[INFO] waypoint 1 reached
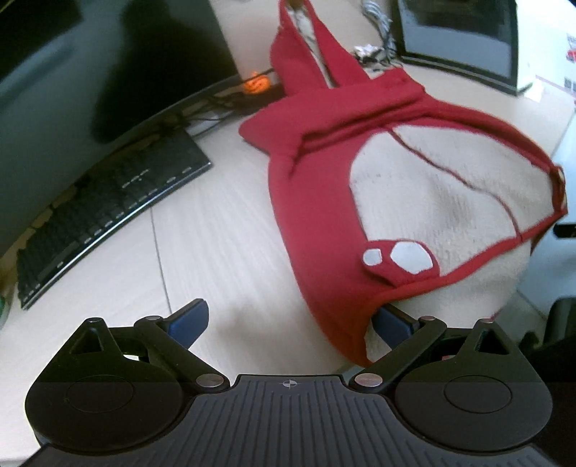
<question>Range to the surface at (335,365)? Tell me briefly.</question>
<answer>Somewhere near 6.6 inches.</answer>
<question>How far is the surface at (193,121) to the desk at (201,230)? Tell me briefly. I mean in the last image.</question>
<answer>Estimated: 12.1 inches.</answer>
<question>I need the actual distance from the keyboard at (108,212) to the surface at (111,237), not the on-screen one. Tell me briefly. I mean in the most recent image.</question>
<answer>Looks like 1.5 inches.</answer>
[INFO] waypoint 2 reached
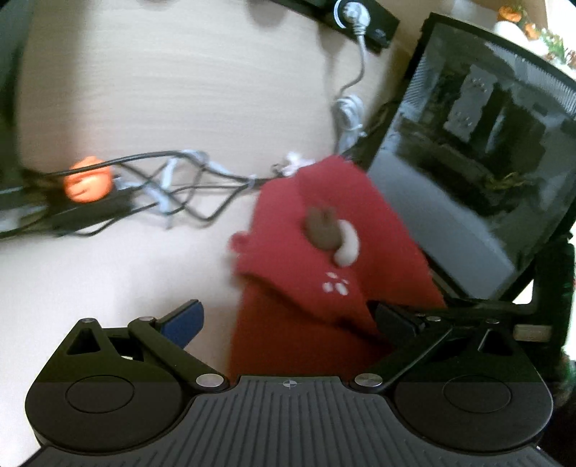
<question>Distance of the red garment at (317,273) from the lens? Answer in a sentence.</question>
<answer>Its depth is about 7.5 inches.</answer>
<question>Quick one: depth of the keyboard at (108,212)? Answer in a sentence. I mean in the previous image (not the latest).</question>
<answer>It's roughly 13.7 inches from the lens.</answer>
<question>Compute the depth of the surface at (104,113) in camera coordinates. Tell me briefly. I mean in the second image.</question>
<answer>Depth: 9.4 inches.</answer>
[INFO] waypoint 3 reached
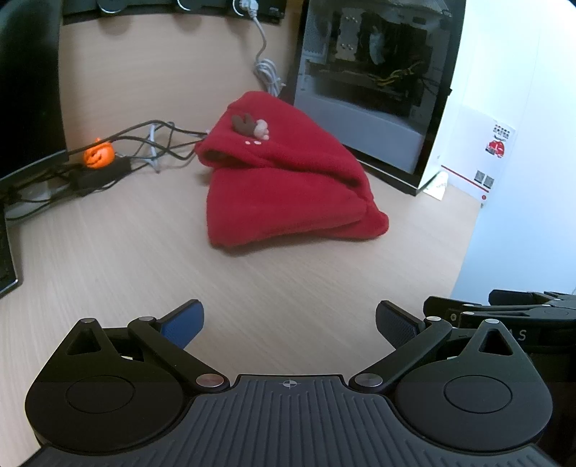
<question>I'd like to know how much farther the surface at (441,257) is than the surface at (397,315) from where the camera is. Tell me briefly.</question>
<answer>Around 8.9 inches, I think.</answer>
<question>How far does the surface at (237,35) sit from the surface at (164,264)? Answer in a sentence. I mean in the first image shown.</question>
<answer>It's about 19.2 inches.</answer>
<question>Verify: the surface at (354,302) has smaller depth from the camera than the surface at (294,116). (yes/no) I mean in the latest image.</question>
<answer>Yes</answer>
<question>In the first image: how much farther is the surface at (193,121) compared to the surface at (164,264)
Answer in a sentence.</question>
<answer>I'd say 8.5 inches.</answer>
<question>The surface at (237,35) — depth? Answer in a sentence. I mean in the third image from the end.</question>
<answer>The surface at (237,35) sits about 17.8 inches away.</answer>
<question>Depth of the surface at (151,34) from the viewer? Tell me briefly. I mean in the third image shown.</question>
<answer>About 13.3 inches.</answer>
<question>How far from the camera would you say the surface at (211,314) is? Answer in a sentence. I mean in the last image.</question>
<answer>The camera is 9.1 inches from the surface at (211,314).</answer>
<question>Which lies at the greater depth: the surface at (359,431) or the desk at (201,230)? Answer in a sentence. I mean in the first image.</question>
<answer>The farther one is the desk at (201,230).</answer>
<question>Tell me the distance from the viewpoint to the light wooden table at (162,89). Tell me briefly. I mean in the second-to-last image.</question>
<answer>Approximately 10.4 inches.</answer>
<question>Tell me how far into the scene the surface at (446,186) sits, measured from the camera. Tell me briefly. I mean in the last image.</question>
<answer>Depth: 22.2 inches.</answer>
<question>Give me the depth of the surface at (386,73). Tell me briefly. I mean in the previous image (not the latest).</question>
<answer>17.1 inches from the camera.</answer>
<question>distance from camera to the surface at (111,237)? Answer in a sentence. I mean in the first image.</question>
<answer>The surface at (111,237) sits about 13.8 inches away.</answer>
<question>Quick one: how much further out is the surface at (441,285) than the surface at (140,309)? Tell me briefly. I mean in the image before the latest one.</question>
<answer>By about 6.5 inches.</answer>
